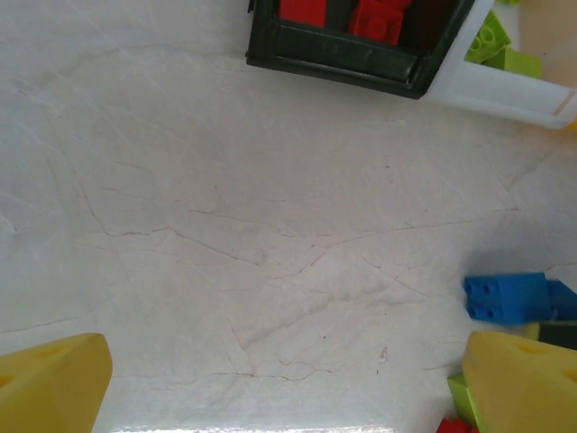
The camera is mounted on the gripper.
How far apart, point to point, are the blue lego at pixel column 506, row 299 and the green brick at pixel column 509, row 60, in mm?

It comes to 168 mm.

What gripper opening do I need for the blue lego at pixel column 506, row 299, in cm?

It's about 3.2 cm across.

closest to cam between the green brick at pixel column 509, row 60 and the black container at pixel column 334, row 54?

The black container is nearer the lens.

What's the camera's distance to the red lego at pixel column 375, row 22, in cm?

Maybe 24.0 cm.

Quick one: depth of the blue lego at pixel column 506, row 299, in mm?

Around 228 mm.

